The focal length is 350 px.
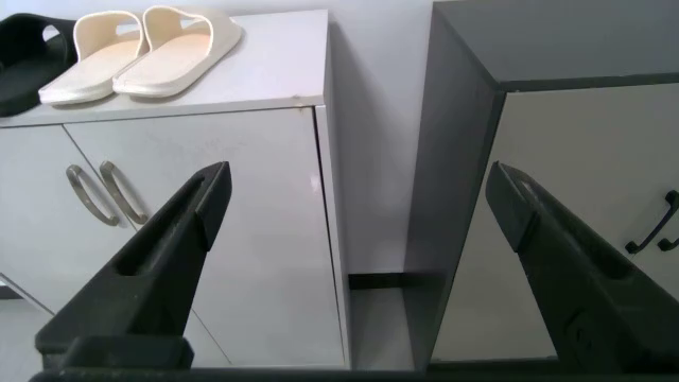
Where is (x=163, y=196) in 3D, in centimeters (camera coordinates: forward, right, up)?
(43.5, -21.9, -0.8)

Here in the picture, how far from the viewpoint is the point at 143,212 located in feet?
1.481

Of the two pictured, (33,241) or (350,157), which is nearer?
(33,241)

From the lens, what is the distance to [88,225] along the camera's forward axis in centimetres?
46.0

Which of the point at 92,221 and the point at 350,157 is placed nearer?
the point at 92,221

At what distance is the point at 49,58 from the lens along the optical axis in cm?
43.1

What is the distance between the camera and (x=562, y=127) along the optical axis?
1.129ft

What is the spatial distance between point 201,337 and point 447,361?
1.635ft

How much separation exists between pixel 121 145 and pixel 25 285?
0.366 meters

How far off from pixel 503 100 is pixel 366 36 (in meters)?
0.281

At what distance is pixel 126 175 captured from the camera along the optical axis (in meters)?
0.411

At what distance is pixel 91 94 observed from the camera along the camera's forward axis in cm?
35.9

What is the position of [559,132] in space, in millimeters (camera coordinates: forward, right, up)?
(348, 222, 59)

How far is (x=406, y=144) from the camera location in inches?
26.03

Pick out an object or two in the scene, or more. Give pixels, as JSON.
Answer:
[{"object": "cream slippers", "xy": [138, 48]}]

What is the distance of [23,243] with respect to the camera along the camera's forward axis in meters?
0.478

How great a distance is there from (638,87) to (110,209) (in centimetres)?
59.5
